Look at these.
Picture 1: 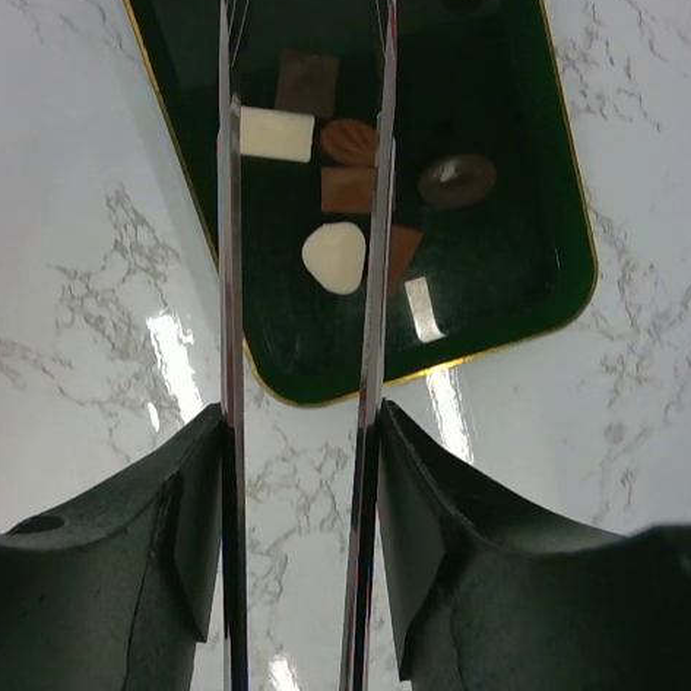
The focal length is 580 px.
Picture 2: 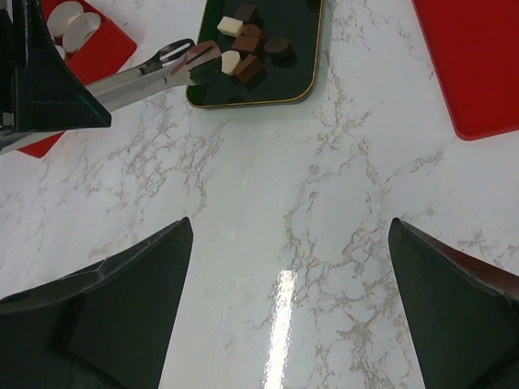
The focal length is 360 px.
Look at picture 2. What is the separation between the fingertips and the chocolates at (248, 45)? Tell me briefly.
About 39 centimetres from the chocolates at (248, 45).

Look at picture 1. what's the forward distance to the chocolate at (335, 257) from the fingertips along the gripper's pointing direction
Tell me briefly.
Estimated 13 centimetres.

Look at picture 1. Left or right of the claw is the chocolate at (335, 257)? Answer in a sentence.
The answer is right.

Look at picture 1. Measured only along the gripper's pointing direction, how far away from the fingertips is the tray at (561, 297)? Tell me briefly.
Close to 13 centimetres.

